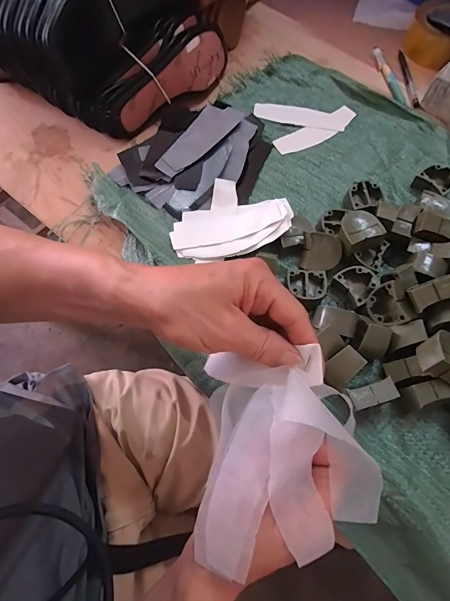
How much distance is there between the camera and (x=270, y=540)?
0.213 m

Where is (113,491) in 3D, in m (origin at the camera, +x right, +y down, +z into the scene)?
(-0.119, 0.203, 0.374)

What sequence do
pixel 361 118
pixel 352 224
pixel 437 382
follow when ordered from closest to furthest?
pixel 437 382 → pixel 352 224 → pixel 361 118

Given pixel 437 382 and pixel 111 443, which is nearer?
pixel 437 382

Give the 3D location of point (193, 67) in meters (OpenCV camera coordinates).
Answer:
(-0.045, -0.333, 0.501)

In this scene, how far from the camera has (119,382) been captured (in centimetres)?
47.2

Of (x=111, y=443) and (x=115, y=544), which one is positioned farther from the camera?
(x=111, y=443)

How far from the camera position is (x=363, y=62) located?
1.893ft

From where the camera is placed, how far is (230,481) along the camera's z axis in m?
0.226

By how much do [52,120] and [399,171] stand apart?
0.517 meters

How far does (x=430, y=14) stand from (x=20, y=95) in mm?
659

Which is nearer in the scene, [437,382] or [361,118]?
[437,382]

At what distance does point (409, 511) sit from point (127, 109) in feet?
1.864

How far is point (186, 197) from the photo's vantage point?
0.453 meters

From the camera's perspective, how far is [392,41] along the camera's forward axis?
589 millimetres

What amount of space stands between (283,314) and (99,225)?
1.051 ft

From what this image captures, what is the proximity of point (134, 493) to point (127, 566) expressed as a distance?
6.7 centimetres

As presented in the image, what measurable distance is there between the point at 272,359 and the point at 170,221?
25.8 centimetres

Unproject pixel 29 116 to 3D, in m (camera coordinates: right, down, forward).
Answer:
(-0.299, -0.281, 0.537)

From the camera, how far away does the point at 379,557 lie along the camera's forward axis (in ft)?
1.110

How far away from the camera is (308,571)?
88.8cm

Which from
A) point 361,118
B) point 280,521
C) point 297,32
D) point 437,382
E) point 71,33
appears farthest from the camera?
point 297,32

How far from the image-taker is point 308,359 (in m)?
0.241
